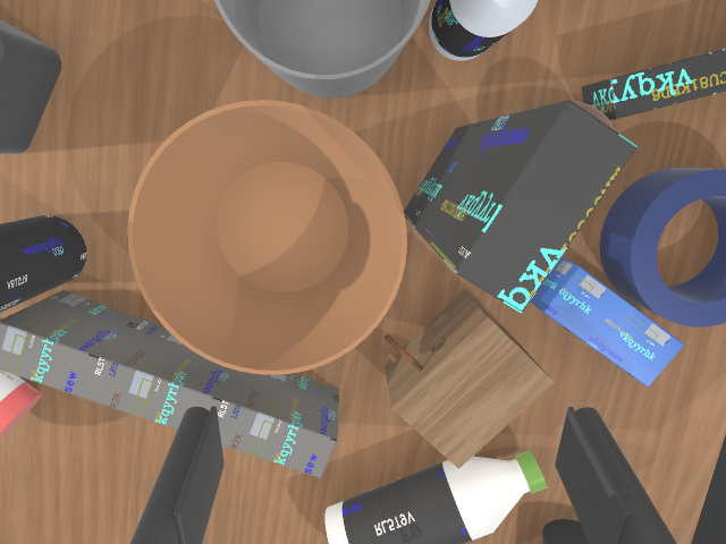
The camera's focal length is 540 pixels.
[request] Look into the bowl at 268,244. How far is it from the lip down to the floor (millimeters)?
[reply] 75 millimeters
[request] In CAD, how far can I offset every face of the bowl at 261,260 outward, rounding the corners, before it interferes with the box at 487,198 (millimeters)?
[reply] 5 millimeters
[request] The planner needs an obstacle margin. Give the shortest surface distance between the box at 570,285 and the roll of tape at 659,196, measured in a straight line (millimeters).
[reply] 5 millimeters
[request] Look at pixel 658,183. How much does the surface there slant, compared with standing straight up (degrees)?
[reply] 0 deg
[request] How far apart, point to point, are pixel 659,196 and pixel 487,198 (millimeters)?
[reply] 213 millimeters
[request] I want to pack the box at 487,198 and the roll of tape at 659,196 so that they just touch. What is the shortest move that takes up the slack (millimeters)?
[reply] 105 millimeters
